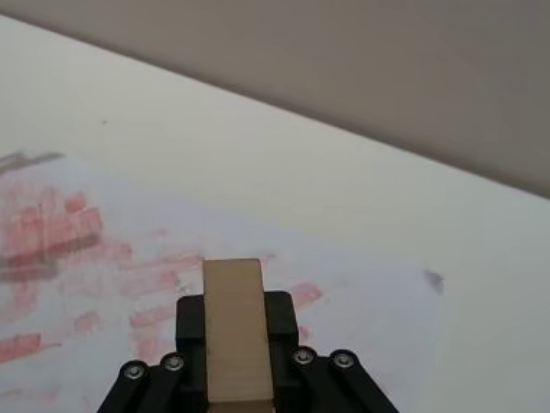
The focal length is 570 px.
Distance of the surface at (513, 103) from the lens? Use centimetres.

Approx. 33.7 cm

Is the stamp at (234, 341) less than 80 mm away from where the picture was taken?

No

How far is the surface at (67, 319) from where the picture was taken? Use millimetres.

Approx. 278 mm

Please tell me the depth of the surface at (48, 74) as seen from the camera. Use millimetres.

Approx. 447 mm

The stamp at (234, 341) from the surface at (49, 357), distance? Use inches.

Approx. 5.9 in

